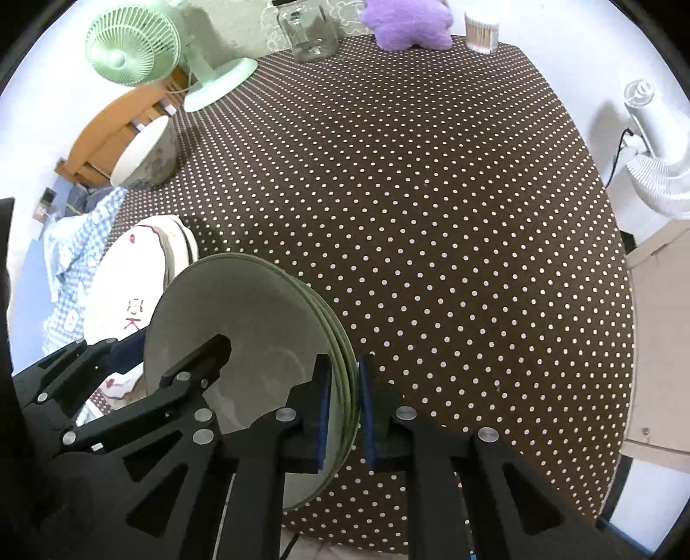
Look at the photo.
Looking at this photo, is the surface at x=206, y=492 or the surface at x=169, y=188 farther from where the picture was taken? Reply in plain English. Between the surface at x=206, y=492 and the surface at x=169, y=188, the more distant from the lens is the surface at x=169, y=188.
How much distance lies between the surface at x=253, y=143 and the surface at x=142, y=309, point to point? Use centimetres. Reply in plain English. Taking depth into account, the surface at x=253, y=143 and the surface at x=142, y=309 are 22.1 centimetres apart.
What's farther from the viewpoint: the surface at x=368, y=91 or the surface at x=394, y=430? Reply in plain English. Out of the surface at x=368, y=91 and the surface at x=394, y=430, the one further from the camera is the surface at x=368, y=91.
Measure how far the surface at x=394, y=430 and the surface at x=206, y=492 are from each other. Use centimetres. Reply in plain English. From the surface at x=394, y=430 to the surface at x=206, y=492 it is 5.6 centimetres.
I want to know how far the surface at x=169, y=188 is from the surface at x=216, y=197. Use centimetres. Reply in plain English. Taking depth into account, the surface at x=169, y=188 and the surface at x=216, y=197 are 11.6 centimetres apart.
How far away from the viewer does the surface at x=253, y=143 sit? Use centimetres. Reply in plain English. The distance between the lens and the surface at x=253, y=143 is 26.6 centimetres.
